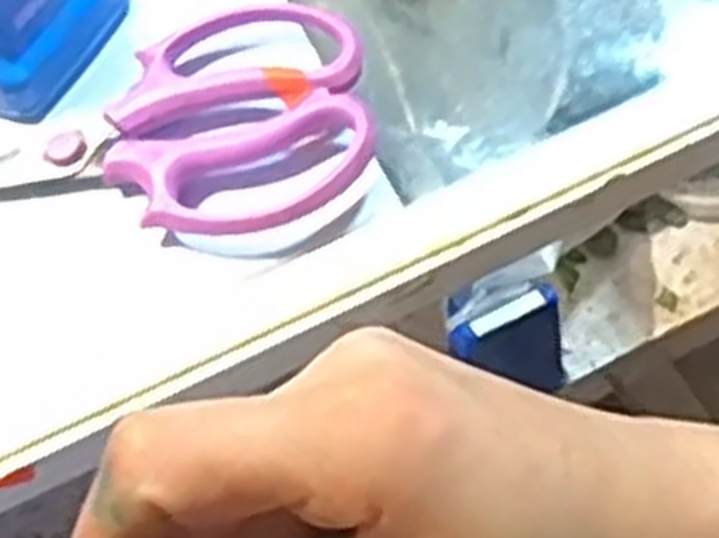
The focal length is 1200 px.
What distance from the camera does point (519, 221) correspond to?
1.327 ft

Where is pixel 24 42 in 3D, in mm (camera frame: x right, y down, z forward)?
(-118, -80, 424)

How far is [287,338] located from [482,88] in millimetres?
154

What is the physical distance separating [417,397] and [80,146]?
250 millimetres

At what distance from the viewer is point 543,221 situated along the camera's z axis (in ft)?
1.338

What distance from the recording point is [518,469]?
0.689 ft

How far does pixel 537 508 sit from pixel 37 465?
0.736 feet

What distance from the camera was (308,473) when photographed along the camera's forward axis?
0.652 feet

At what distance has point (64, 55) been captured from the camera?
43.9cm

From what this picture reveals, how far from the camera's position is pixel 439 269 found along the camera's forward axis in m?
0.401

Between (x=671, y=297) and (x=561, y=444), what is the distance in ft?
1.147

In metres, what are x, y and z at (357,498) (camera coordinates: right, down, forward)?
(0.000, 0.037, 0.201)

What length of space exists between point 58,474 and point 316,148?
0.136 meters

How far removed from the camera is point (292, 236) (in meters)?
0.409

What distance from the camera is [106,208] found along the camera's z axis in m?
0.424

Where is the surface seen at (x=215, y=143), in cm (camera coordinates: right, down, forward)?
(-4.9, -4.3, 41.1)

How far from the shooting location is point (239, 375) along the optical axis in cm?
40.1

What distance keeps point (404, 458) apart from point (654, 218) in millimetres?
399
